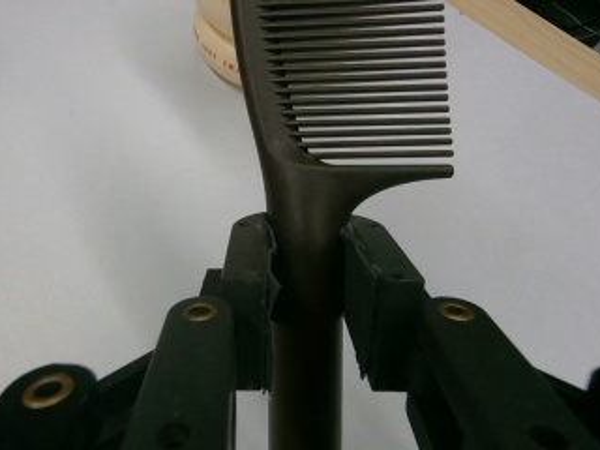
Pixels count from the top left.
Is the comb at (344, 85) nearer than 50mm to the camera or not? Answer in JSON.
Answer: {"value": false}
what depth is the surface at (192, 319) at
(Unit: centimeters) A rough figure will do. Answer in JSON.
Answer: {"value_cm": 7}
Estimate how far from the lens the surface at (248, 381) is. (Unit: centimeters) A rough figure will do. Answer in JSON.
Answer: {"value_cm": 8}
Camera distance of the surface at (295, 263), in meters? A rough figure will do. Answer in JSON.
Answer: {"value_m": 0.10}
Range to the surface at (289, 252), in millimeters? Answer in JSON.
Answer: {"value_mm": 96}
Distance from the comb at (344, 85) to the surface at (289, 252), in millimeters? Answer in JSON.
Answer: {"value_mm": 42}
